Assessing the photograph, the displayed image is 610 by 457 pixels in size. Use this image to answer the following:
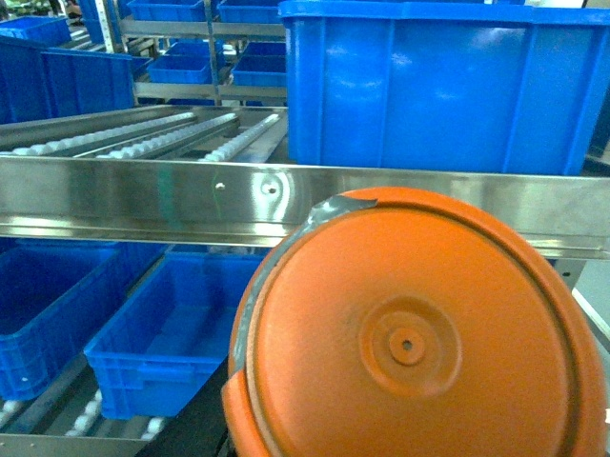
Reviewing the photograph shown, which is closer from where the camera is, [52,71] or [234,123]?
[52,71]

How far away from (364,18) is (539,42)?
0.16 m

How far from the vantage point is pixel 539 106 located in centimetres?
37.7

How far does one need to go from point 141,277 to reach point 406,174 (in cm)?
111.1

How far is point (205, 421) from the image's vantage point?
2.96 inches

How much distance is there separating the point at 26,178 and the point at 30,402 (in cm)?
60.0

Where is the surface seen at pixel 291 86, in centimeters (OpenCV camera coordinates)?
(-2.2, -15.7, 39.6)

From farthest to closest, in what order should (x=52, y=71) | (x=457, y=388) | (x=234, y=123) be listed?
(x=234, y=123), (x=52, y=71), (x=457, y=388)

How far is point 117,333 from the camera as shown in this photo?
30.68 inches

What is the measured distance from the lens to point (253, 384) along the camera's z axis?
0.252ft

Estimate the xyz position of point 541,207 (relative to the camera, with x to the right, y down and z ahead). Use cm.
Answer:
(24.1, -3.2, 40.2)

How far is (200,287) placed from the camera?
42.56 inches

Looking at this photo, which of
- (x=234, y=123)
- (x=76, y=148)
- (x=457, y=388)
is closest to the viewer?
(x=457, y=388)

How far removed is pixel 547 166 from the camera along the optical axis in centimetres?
40.5

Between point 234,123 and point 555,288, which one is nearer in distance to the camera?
point 555,288

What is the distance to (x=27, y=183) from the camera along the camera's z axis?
0.42 m

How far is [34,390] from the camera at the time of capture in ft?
2.54

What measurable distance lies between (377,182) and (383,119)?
63 mm

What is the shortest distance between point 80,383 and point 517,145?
0.93m

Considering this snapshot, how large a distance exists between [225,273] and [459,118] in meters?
0.82

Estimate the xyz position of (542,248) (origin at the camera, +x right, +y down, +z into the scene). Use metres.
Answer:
(0.257, 0.013, 0.427)

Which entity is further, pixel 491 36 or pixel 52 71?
pixel 52 71

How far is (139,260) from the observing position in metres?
1.25
